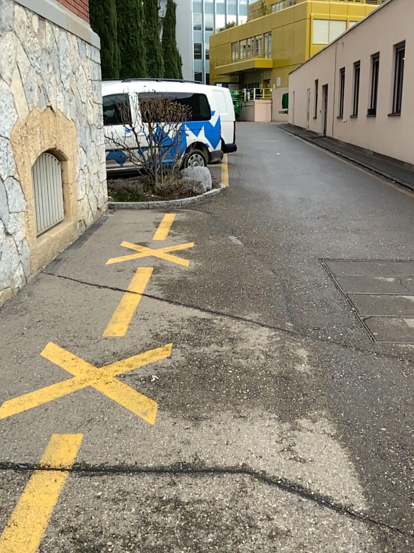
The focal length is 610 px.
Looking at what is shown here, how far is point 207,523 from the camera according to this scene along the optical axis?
2.34 m

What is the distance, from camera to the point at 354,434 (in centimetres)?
296

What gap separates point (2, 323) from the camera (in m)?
4.37

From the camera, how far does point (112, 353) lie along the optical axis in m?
3.88

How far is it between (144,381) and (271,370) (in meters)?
0.76

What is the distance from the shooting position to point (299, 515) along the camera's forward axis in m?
2.38

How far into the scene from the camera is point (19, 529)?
2302 millimetres

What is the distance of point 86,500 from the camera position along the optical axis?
2.47m

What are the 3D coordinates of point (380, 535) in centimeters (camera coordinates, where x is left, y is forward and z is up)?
(-64, 228, -95)

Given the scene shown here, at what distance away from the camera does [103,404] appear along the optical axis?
10.5 ft

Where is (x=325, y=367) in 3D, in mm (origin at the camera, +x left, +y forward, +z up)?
(-717, 3711, -548)

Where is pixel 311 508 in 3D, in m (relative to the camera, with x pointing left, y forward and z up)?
(-0.41, 2.41, -0.91)

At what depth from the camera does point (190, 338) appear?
13.5 feet
